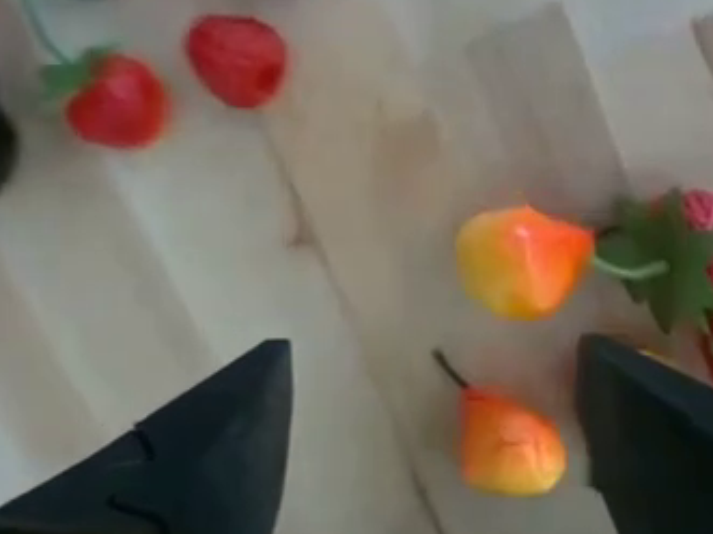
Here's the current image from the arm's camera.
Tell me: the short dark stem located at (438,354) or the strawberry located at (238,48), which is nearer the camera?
The strawberry

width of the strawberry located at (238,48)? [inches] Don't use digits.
One inch

